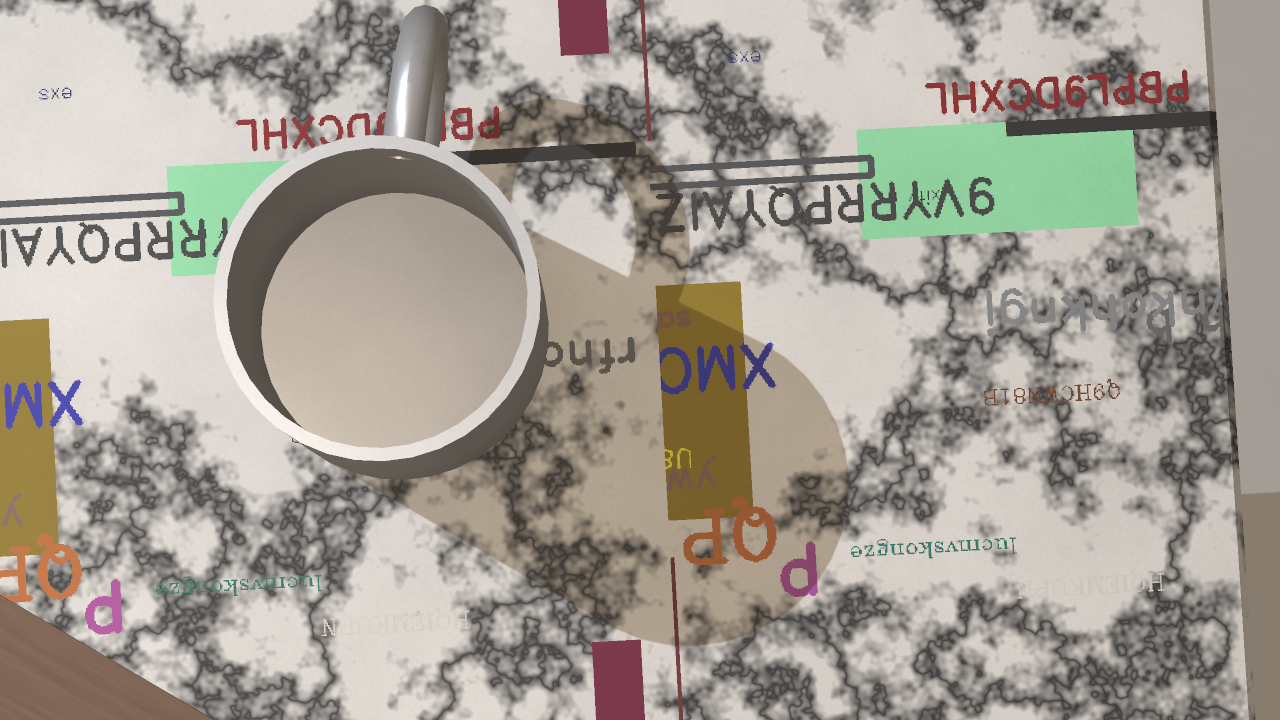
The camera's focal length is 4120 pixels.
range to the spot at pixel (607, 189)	1.030 metres
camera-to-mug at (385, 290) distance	1.024 metres
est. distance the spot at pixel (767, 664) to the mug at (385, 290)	0.133 metres
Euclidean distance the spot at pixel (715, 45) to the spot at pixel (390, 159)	0.112 metres
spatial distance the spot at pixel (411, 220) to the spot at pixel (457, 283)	0.019 metres
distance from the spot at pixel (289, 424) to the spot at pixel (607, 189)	0.133 metres
